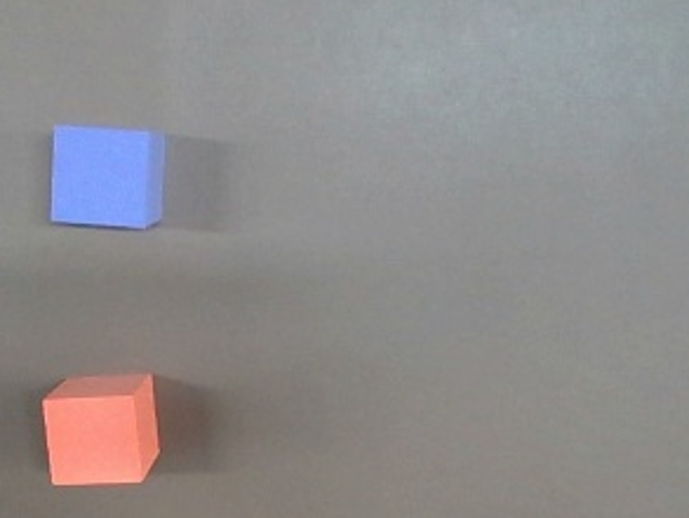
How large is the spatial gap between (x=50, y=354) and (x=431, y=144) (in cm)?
30.7

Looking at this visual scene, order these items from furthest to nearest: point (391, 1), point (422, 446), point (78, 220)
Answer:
point (422, 446)
point (391, 1)
point (78, 220)

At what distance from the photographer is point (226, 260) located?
2.081ft

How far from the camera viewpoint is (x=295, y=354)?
25.34 inches

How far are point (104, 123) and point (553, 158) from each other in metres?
0.305

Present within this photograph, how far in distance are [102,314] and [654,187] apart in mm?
390

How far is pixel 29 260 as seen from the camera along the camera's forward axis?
634 millimetres

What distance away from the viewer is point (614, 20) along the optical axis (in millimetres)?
614

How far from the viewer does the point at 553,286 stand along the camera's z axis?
2.091 feet

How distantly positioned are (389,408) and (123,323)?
0.199m

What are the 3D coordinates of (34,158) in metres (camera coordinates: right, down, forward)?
(-0.216, -0.069, 0.624)

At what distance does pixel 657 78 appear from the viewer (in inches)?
24.38

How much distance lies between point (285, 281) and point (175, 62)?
0.166 m

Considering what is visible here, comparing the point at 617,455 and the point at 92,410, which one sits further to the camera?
the point at 617,455

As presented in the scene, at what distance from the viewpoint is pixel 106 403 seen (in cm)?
58.8

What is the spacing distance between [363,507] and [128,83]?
343 mm

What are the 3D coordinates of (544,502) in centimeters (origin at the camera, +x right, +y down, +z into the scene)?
(14.3, 17.7, 65.8)

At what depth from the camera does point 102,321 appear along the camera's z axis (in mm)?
640

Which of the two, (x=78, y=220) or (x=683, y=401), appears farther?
(x=683, y=401)

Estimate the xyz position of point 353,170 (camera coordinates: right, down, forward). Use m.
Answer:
(0.005, -0.059, 0.626)

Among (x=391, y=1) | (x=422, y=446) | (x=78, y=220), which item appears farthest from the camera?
(x=422, y=446)

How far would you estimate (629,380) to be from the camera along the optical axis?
647 millimetres

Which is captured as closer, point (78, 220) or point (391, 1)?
point (78, 220)
